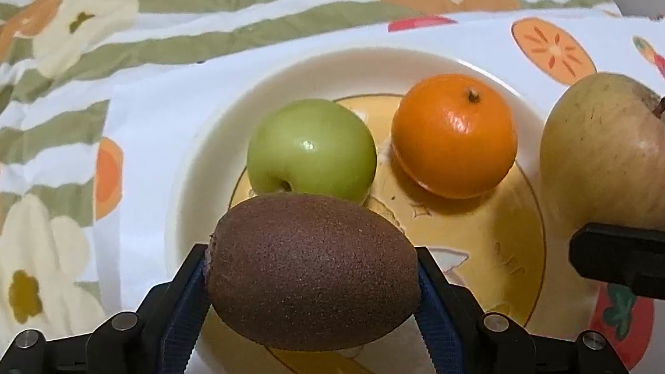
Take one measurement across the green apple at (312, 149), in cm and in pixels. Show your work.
True size ~ 5.2 cm
Endpoints: (249, 143), (376, 155)
Size in pixels = sqrt((376 - 249)**2 + (155 - 143)**2) = 128 px
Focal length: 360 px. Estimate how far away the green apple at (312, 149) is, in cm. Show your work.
Depth = focal length * true size / size in pixels = 360 * 5.2 / 128 = 14.6 cm
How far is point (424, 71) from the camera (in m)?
0.191
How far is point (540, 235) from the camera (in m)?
0.155
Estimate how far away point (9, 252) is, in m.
0.349
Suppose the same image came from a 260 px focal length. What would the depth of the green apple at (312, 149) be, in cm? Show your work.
Depth = focal length * true size / size in pixels = 260 * 5.2 / 128 = 10.6 cm
